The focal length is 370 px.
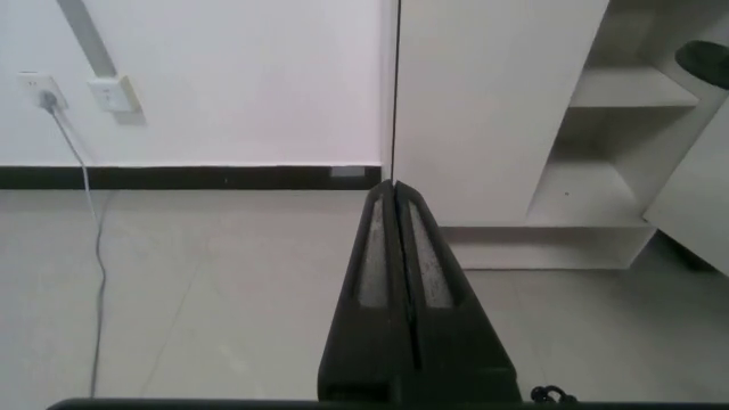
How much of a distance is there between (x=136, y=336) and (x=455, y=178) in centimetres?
56.6

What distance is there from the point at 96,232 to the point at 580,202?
0.913 meters

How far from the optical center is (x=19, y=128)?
0.738 metres

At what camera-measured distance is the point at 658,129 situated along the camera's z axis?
56.6 centimetres

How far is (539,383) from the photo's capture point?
54.4cm

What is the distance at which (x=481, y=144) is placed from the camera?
492 mm

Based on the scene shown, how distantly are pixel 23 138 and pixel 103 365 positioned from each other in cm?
51.1

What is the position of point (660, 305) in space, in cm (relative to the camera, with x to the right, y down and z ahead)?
(50.5, 16.3, 62.8)

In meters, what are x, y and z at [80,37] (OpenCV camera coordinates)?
(-0.466, -0.286, 0.613)

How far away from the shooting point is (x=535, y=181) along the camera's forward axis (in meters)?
0.539

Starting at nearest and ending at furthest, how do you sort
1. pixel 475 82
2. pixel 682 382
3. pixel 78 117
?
pixel 475 82, pixel 682 382, pixel 78 117

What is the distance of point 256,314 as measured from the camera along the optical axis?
2.056 feet

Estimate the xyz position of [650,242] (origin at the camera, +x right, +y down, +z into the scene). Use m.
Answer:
(0.554, 0.062, 0.711)

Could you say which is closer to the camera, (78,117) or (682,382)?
(682,382)

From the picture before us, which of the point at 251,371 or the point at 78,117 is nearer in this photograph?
the point at 251,371

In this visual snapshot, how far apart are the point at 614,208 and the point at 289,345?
570 mm

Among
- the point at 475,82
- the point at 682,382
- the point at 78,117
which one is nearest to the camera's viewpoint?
the point at 475,82

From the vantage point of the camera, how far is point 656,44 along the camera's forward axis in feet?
1.901

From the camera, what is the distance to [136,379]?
1.846 feet

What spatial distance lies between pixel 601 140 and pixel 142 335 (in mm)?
885

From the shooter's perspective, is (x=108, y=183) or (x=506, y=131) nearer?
(x=506, y=131)

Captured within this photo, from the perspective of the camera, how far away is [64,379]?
1.851 ft

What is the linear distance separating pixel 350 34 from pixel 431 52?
262 mm
